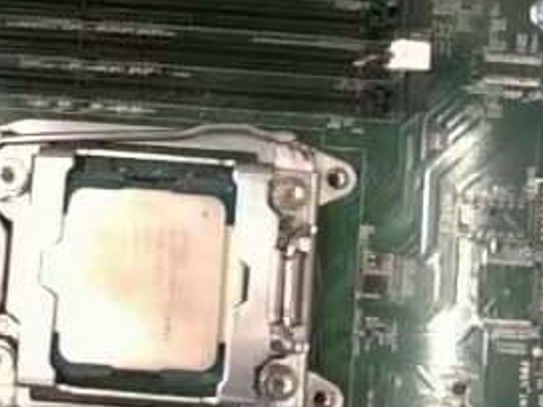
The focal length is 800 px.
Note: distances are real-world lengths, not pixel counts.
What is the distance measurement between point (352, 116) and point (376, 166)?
0.01m

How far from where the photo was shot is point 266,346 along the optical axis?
19.5cm

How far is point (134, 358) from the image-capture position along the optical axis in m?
0.19

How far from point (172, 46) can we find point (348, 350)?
0.290 ft

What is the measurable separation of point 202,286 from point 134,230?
0.070 feet

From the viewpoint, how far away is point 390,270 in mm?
207

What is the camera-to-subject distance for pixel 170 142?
0.20 metres

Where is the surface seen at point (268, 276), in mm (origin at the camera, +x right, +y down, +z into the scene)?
(-1, 18, 195)

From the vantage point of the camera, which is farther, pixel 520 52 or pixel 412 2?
pixel 520 52

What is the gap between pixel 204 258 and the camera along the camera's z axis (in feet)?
0.63

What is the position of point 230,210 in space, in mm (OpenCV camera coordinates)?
(-10, 2, 196)

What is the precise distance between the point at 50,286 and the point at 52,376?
0.02 meters

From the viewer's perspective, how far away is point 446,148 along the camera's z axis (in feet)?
0.69

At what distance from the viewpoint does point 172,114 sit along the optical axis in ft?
0.65

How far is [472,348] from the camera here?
8.25 inches

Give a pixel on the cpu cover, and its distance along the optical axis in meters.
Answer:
(8,274), 0.188 meters
